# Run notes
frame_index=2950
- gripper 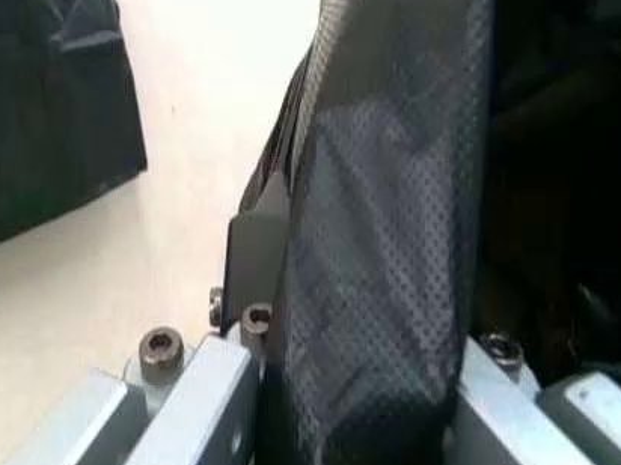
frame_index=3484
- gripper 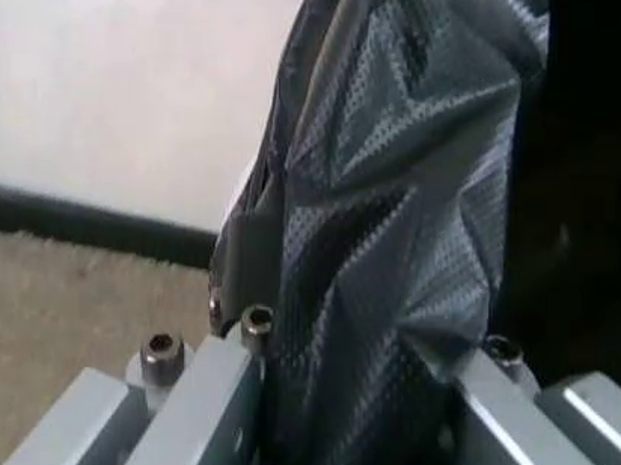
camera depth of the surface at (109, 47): 0.43 m
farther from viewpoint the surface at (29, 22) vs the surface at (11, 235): the surface at (11, 235)
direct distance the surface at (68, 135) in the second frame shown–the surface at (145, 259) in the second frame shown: 0.16 m
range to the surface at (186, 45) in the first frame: 0.58 m
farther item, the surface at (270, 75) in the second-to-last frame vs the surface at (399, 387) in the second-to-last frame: the surface at (270, 75) in the second-to-last frame
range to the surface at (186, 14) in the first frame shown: 0.57 m
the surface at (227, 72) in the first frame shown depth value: 0.64 m
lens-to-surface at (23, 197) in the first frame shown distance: 0.41 m
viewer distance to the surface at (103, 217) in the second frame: 0.55 m
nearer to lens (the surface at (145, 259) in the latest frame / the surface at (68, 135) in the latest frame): the surface at (68, 135) in the latest frame
